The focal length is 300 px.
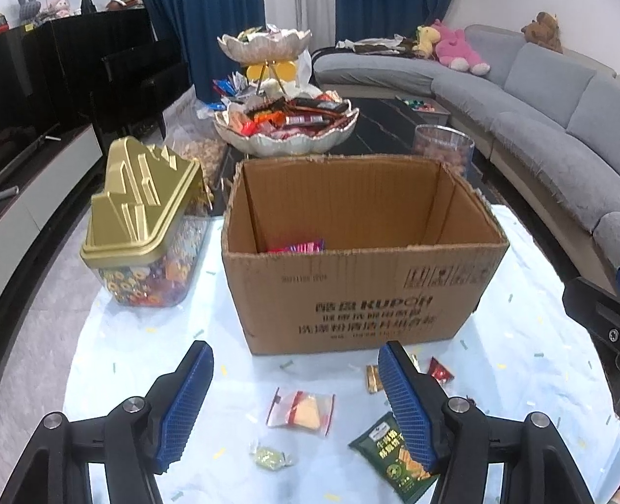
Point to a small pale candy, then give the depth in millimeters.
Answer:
[269,456], 227 millimeters

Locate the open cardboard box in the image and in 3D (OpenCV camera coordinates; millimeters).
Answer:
(363, 273), at (40, 16, 220)

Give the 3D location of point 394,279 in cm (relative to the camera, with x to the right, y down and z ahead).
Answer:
(6.6, 2.1, 22.7)

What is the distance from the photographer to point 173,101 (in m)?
1.907

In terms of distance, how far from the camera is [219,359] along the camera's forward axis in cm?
30.6

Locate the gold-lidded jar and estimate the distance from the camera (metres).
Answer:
(142, 239), 0.294 metres

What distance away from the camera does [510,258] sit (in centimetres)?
40.8

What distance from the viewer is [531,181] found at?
3.087ft

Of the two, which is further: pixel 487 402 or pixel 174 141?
pixel 174 141

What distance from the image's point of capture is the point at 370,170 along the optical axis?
0.322m

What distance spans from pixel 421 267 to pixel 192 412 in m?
0.188

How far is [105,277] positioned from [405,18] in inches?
113.95

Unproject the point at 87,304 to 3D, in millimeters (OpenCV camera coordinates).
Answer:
(-795, 179, 854)

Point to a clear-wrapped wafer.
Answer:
(302, 411)

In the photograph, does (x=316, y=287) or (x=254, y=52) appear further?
(x=254, y=52)

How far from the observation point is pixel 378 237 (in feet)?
1.281

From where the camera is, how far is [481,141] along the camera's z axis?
4.170ft

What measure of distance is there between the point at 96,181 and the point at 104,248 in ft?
5.017

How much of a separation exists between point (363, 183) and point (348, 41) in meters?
2.095

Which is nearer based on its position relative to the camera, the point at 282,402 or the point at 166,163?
the point at 282,402

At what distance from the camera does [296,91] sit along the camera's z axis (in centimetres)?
77.2
